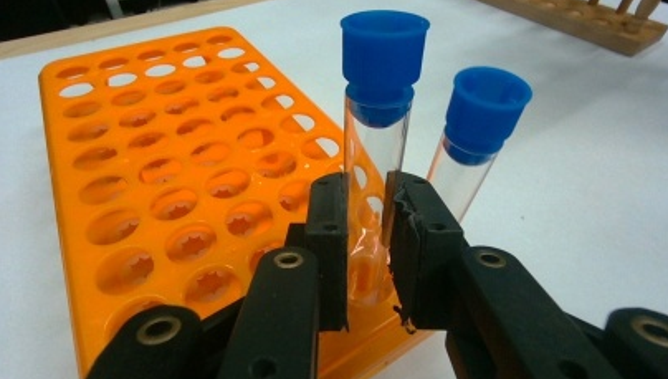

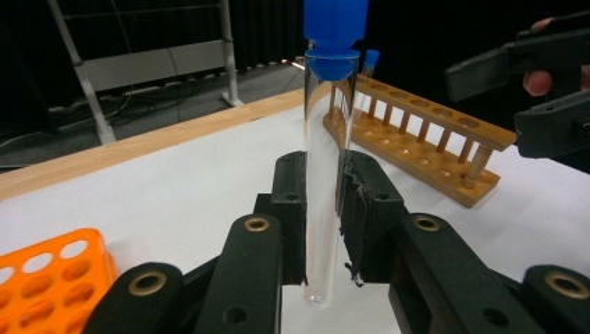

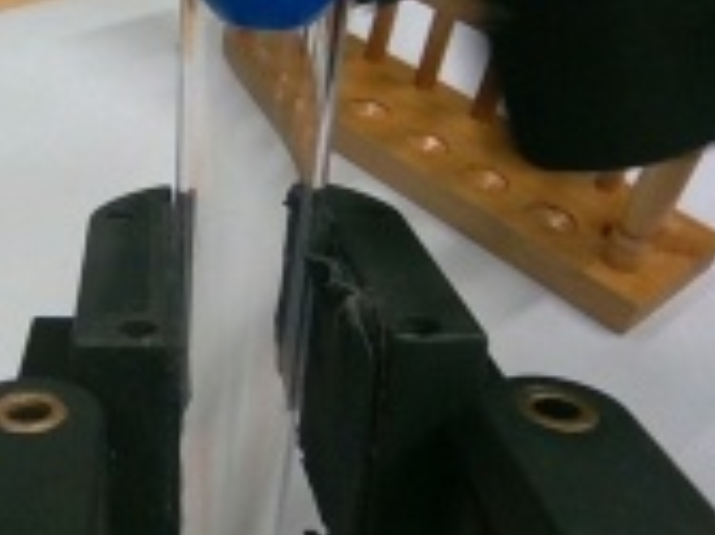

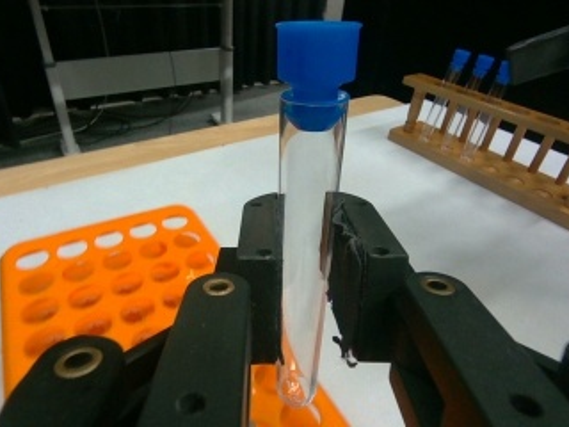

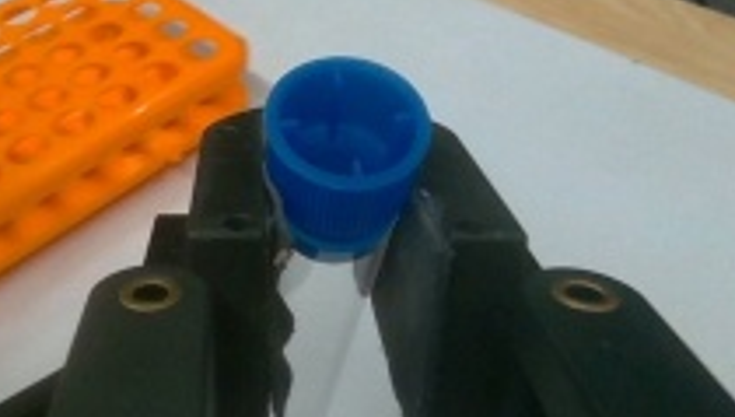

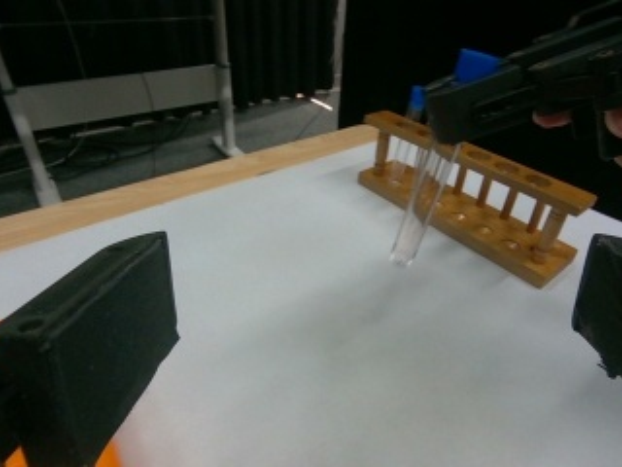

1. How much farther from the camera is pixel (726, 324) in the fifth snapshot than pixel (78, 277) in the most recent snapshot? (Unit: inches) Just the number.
9.5
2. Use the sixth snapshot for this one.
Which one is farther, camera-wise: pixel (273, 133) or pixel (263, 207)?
pixel (273, 133)
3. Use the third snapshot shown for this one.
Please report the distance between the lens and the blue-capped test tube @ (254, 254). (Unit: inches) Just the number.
3.0
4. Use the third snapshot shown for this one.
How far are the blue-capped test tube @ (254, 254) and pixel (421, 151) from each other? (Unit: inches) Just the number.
12.6
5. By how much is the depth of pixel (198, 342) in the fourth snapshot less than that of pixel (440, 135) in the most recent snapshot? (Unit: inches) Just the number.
4.9
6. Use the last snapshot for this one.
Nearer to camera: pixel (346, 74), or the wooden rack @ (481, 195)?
wooden rack @ (481, 195)
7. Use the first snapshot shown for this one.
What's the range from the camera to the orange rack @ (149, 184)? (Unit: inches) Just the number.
5.9
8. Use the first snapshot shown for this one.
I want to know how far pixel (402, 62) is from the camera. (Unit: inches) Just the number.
2.4
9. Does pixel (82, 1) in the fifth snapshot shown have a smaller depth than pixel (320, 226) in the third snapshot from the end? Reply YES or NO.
NO.
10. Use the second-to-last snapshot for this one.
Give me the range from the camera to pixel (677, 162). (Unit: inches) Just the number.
14.3
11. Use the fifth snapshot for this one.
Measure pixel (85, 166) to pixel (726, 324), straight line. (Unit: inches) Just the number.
10.0
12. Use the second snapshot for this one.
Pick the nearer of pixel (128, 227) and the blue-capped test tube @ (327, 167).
blue-capped test tube @ (327, 167)
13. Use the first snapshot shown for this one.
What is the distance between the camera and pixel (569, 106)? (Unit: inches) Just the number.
11.2
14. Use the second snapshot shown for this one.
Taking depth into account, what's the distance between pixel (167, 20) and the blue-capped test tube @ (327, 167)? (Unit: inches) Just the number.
82.5
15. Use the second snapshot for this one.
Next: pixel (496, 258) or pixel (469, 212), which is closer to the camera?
pixel (496, 258)
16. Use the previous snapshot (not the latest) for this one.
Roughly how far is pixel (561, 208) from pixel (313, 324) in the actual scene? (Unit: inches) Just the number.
10.3
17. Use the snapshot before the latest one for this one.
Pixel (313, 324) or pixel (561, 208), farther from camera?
pixel (561, 208)
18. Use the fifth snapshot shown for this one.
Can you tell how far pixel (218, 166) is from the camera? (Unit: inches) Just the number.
3.5
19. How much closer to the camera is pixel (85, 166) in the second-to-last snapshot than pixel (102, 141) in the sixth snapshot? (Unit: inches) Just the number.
68.1
